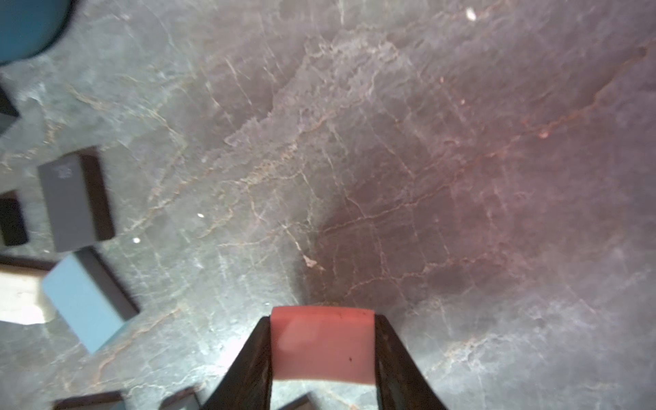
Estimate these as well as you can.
How much distance separates the camera from the table at 461,159?
~11.4 cm
At what distance from the camera does the spot at pixel 352,63 appear?
~11.7 cm
I wonder if the pink eraser at 322,352 is further away from the camera than the spot at pixel 131,19.
No
Distance to the spot at pixel 495,388 exceeds distance to the spot at pixel 416,379 by how much?
~5.0 cm
How far from the camera would you say the spot at pixel 543,155 is?
~11.1 cm
Measure the table at 461,159 to the pink eraser at 322,352, straight line.
~10.4 cm
Between the spot at pixel 352,63 and the spot at pixel 495,388, what's the distance?
~16.7 cm
Estimate the camera's range to the spot at pixel 424,176.
~11.5 cm
